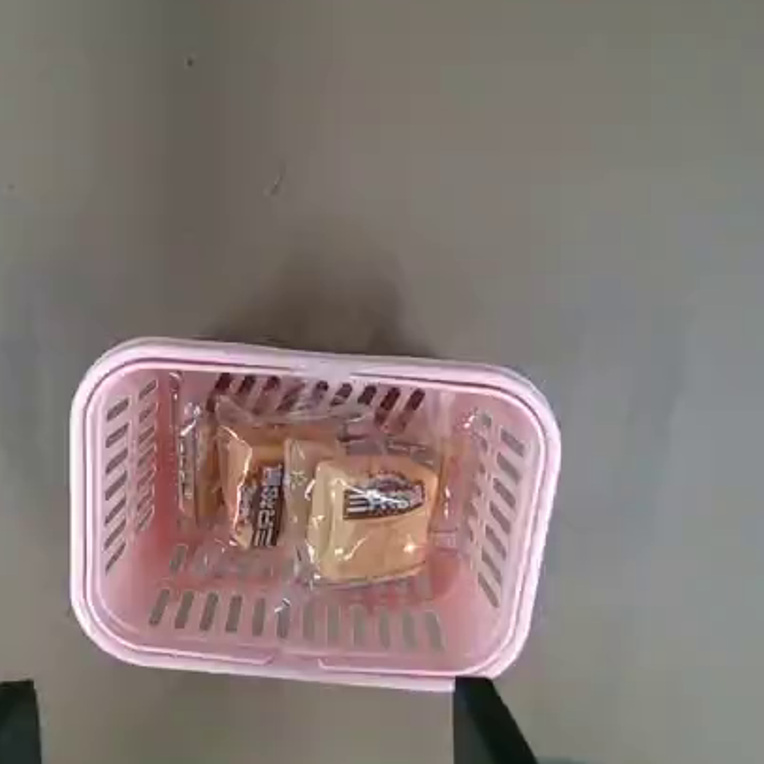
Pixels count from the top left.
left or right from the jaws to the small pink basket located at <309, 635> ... right
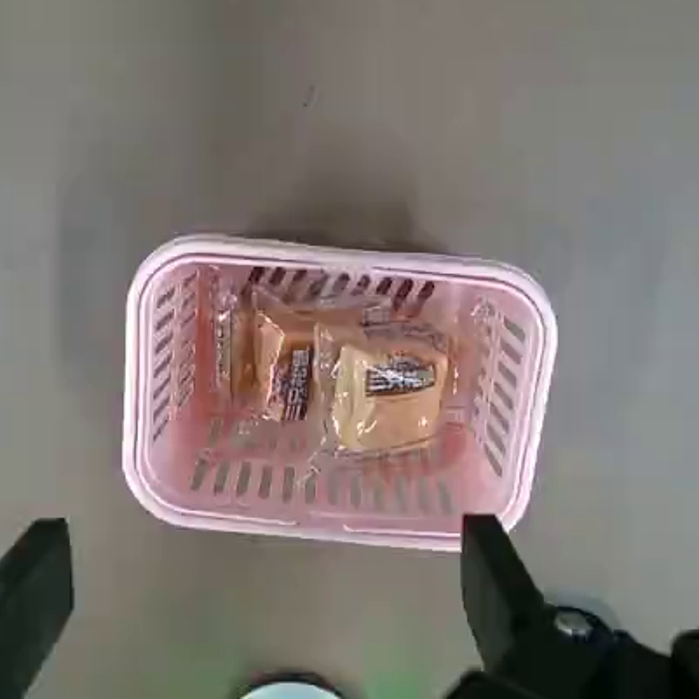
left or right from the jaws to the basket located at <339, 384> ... right
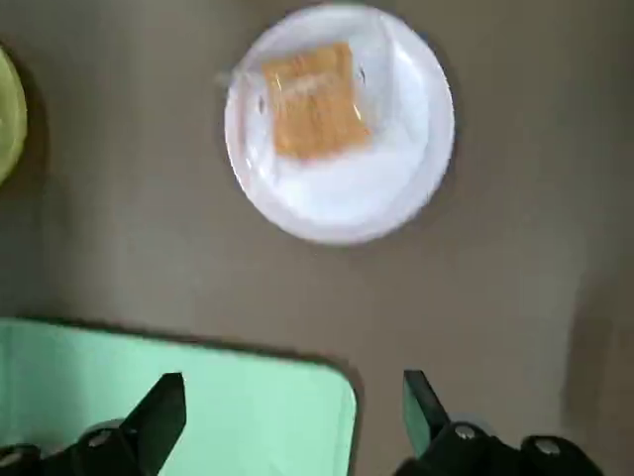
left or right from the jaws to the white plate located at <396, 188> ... right
